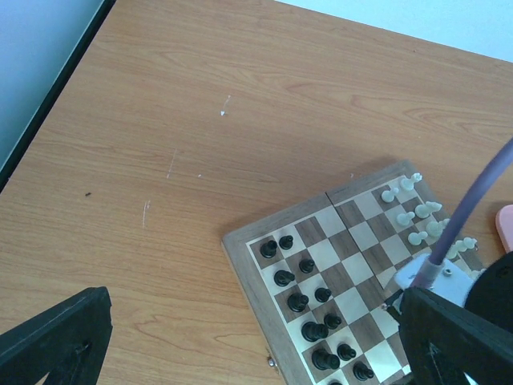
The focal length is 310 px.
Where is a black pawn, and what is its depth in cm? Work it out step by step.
Pixel: (323, 360)
Endpoints: (312, 359), (339, 359)
Apparent size = 339 - 312 = 27 px
True size ~ 2.7 cm
Distance from the camera = focal length * true size / apparent size = 310 * 2.7 / 27 = 31.0 cm
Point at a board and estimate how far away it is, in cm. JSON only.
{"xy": [345, 228], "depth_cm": 37.8}
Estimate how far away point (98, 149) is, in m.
0.399
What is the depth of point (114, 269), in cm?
34.3
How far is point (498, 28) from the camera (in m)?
0.558
